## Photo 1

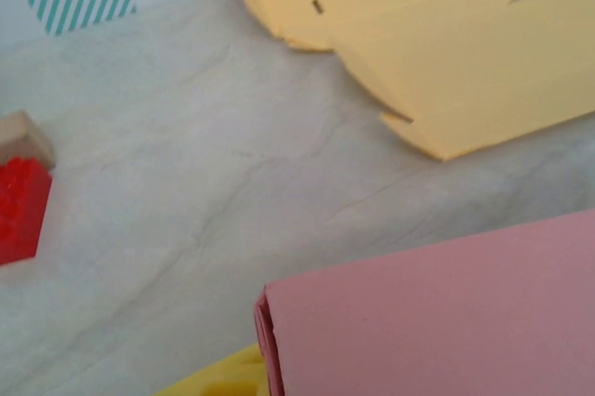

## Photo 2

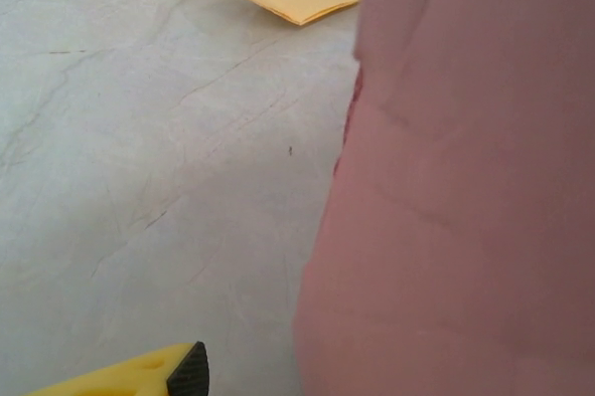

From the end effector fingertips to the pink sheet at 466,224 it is 50 mm.
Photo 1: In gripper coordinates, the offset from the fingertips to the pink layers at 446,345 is 18 mm to the right, 34 mm up and 29 mm back.
